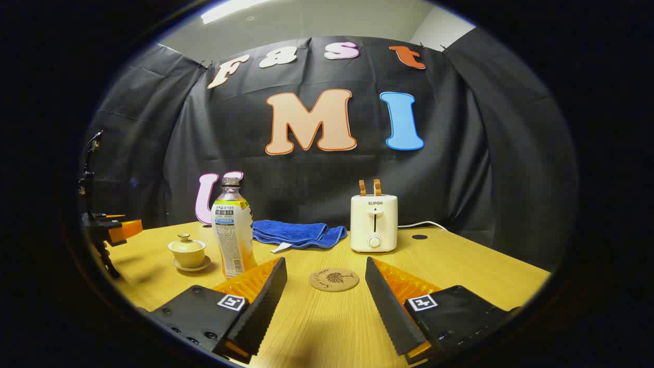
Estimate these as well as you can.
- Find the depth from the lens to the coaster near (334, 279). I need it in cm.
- 29.9 centimeters
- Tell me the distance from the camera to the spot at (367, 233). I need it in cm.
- 45.3 centimeters
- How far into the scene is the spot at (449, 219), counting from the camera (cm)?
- 71.7 centimeters
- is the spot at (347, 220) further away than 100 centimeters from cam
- No
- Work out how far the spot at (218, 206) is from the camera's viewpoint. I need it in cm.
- 21.1 centimeters
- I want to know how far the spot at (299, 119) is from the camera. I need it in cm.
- 74.4 centimeters
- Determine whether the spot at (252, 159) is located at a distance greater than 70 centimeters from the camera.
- Yes
